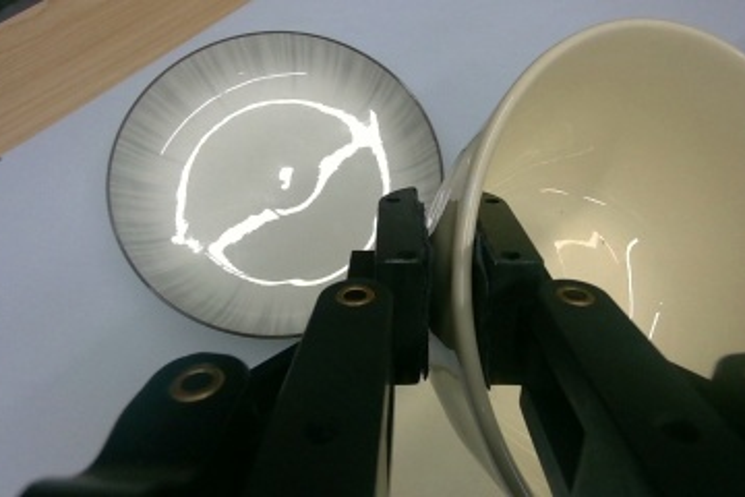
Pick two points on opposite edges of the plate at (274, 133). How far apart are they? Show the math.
True size: about 17.9 cm
Edge pixels: (150, 287), (371, 58)
Size in the image = sqrt((371 - 150)^2 + (287 - 58)^2) = 318 px
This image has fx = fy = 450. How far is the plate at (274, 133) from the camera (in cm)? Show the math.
Distance = focal length * true size / size in the image = 450 * 17.9 / 318 = 25.3 cm
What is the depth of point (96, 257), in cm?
25.6
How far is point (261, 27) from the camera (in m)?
0.303
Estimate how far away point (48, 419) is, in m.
0.233
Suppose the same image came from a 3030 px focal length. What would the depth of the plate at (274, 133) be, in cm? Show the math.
Distance = focal length * true size / size in the image = 3030 * 17.9 / 318 = 170.6 cm
